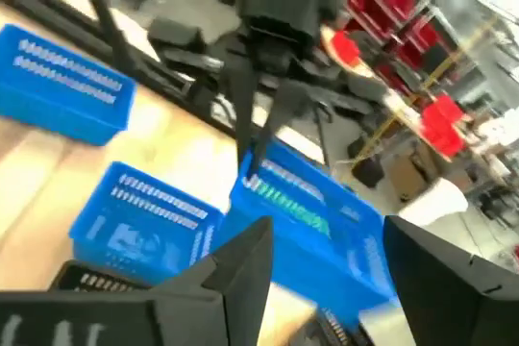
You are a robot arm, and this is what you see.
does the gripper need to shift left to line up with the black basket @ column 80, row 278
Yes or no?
yes
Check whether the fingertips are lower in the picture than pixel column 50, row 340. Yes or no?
no
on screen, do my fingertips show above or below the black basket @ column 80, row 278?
above
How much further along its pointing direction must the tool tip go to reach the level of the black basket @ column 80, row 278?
13.1 cm
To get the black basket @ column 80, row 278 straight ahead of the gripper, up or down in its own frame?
down
